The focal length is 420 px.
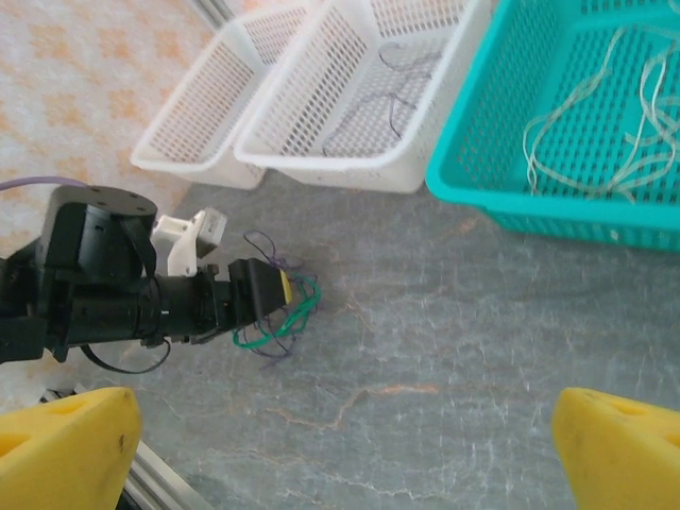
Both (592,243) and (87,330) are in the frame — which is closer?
(87,330)

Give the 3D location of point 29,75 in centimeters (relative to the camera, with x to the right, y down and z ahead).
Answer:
(-45.7, -25.5, 59.7)

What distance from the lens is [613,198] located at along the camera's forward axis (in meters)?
0.361

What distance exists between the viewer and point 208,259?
24.60 inches

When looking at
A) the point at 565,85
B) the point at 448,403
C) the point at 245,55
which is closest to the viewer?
the point at 448,403

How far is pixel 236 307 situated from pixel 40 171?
0.471m

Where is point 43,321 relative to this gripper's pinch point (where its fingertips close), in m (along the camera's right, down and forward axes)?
(-0.208, 0.013, 0.190)

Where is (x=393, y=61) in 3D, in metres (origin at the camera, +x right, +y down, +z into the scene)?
(0.074, -0.287, 0.622)

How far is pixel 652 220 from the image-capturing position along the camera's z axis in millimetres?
242

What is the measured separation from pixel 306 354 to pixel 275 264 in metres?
0.142

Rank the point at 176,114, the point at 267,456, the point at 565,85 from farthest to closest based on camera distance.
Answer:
the point at 176,114 → the point at 565,85 → the point at 267,456

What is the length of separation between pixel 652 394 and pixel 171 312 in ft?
1.218

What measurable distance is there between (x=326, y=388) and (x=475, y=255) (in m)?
0.199

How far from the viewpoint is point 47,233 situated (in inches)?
11.33

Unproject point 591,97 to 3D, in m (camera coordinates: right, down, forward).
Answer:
(0.252, -0.158, 0.421)

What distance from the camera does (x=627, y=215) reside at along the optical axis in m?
0.251

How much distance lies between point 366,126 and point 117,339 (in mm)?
406

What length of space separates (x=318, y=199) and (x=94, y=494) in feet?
1.641

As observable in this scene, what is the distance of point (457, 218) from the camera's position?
1.435ft

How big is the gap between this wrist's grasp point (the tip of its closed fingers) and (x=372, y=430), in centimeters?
30.9

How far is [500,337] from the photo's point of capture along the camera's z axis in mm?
357

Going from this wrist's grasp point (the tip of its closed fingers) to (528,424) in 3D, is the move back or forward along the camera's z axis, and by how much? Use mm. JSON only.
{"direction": "forward", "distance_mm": 222}

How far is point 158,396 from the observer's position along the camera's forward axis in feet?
1.758

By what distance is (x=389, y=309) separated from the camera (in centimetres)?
42.6

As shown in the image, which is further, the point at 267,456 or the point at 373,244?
the point at 373,244

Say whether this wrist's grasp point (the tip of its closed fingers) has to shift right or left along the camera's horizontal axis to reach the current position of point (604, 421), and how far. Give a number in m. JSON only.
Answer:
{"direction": "right", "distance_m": 0.048}

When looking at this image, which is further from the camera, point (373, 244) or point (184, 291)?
point (373, 244)
